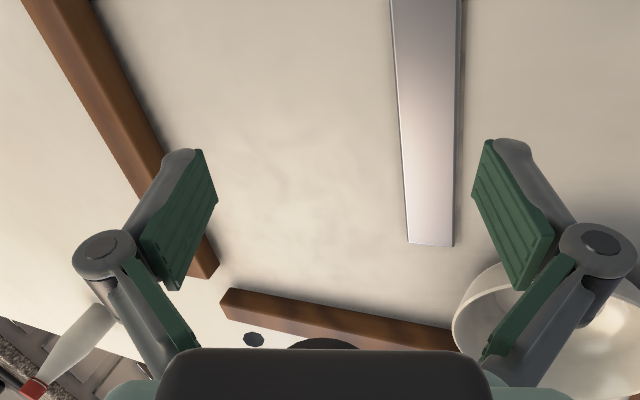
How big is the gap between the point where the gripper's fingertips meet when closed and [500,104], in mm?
95

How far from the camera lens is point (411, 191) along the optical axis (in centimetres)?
21.9

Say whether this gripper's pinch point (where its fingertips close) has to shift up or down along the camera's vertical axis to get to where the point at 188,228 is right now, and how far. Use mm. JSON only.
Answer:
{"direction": "down", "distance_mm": 20}

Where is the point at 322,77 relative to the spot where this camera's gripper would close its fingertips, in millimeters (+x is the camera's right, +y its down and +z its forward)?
(-6, -55, 65)

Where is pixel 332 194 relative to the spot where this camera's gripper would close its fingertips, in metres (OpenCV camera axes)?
(0.001, 0.007, 0.114)

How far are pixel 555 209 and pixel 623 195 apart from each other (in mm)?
123

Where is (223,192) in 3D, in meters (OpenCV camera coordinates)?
(-0.075, -0.006, 0.290)

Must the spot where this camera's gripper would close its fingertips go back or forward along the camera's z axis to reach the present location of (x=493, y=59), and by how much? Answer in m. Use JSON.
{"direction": "forward", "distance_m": 0.030}

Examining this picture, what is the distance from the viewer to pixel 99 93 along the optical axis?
0.238 meters

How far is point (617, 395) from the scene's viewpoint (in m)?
0.219

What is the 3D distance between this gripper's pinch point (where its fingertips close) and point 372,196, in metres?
0.107

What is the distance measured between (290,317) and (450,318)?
135 millimetres

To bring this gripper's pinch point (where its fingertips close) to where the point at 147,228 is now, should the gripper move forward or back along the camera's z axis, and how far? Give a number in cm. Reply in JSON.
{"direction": "back", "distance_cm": 3.4}

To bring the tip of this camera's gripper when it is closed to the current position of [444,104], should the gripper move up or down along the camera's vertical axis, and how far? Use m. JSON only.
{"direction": "up", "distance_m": 0.036}

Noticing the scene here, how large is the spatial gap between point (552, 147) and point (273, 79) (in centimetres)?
14.9

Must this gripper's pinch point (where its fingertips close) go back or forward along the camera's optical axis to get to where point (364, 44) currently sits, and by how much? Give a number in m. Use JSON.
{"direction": "forward", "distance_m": 0.046}

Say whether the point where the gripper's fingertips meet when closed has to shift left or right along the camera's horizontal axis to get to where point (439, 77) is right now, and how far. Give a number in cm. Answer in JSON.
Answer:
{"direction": "right", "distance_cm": 4.9}

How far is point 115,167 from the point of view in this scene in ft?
1.052

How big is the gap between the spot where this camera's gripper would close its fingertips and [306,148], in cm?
10.2

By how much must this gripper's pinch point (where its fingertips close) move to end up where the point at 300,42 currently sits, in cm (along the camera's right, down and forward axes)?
(-1.8, -7.1, 5.7)
